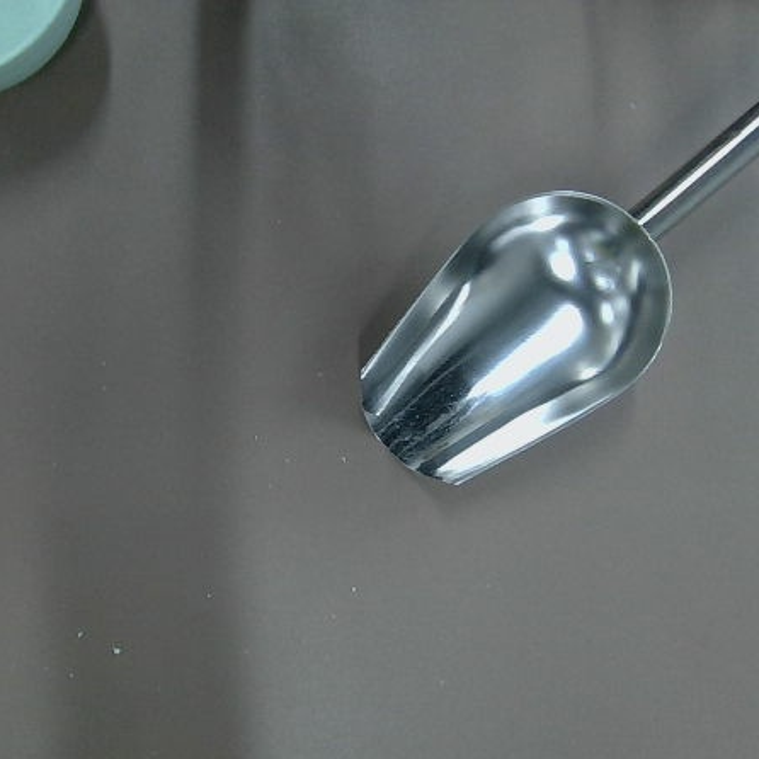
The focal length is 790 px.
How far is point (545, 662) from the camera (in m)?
0.38
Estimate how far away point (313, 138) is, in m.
0.39
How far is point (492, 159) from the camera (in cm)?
39.0
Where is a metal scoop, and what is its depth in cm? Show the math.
Position in the image: (540, 322)
Edges: (555, 192), (654, 355)
Apparent size = sqrt((654 - 555)^2 + (355 - 192)^2) = 191 px
True size ≈ 8.5 cm
Depth = focal length * true size / apparent size = 790 * 8.5 / 191 = 35.2 cm
